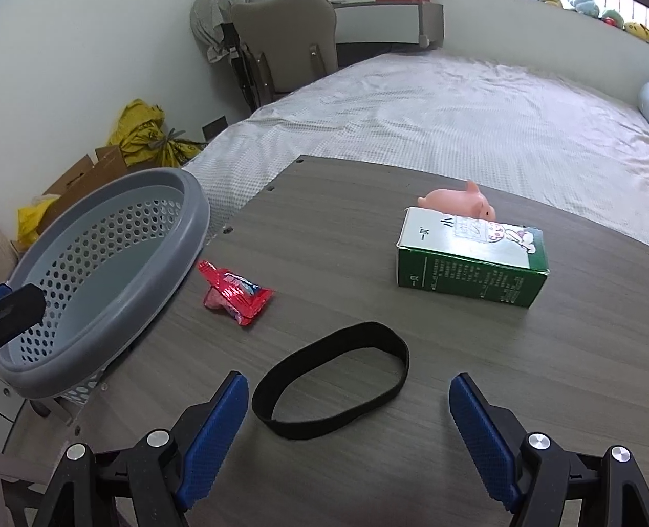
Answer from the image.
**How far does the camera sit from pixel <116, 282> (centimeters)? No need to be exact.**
about 36 centimeters

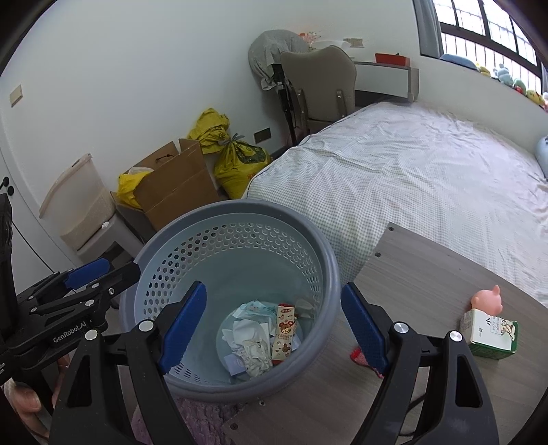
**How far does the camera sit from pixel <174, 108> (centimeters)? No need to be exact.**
about 97 centimeters

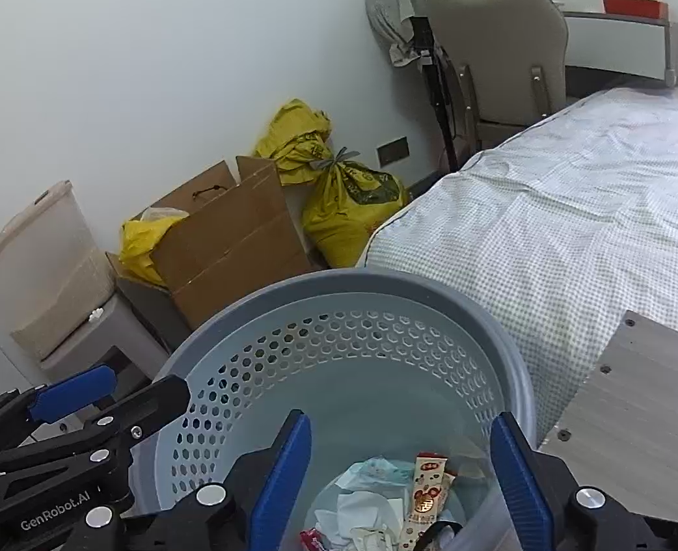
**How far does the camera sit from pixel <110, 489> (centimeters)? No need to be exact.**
about 9 centimeters

